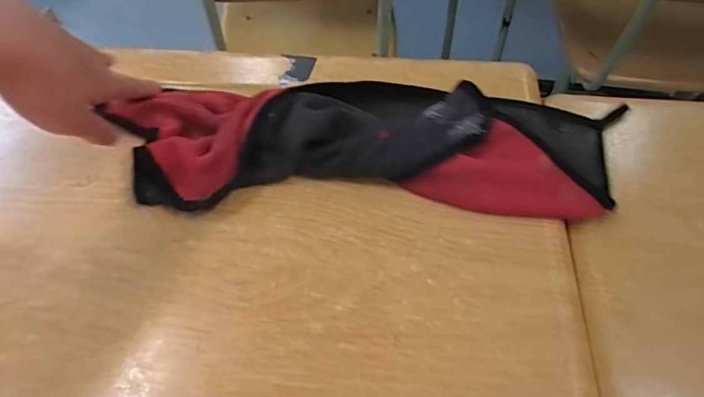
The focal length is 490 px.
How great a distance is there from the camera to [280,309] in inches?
11.15

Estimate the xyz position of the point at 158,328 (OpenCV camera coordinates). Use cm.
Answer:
(-10.9, 7.3, 27.9)

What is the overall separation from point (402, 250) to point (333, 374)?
85mm

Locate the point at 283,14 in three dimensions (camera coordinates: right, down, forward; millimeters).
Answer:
(-141, -378, 1014)

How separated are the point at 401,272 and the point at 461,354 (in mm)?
58

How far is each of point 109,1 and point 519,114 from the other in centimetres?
206.5

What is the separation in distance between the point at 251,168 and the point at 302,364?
0.444 ft

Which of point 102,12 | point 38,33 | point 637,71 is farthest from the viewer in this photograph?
point 102,12

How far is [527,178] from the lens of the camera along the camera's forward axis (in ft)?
1.06

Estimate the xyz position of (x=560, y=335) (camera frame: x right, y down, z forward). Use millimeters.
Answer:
(113, 74, 268)

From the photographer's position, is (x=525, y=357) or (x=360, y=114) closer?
(x=525, y=357)

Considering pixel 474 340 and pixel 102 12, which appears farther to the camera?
pixel 102 12

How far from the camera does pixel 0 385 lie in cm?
26.4

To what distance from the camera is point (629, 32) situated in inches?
28.96

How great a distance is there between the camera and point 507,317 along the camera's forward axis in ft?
0.90

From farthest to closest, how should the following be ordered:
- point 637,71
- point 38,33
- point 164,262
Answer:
point 637,71 > point 164,262 > point 38,33

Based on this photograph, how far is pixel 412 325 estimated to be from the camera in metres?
0.28

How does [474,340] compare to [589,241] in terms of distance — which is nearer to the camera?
[474,340]

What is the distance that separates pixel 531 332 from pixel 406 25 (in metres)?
1.75

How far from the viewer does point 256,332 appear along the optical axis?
276 millimetres

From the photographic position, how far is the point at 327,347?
0.27 m

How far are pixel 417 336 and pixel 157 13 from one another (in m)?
2.09

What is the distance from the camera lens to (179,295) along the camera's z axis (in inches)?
11.39
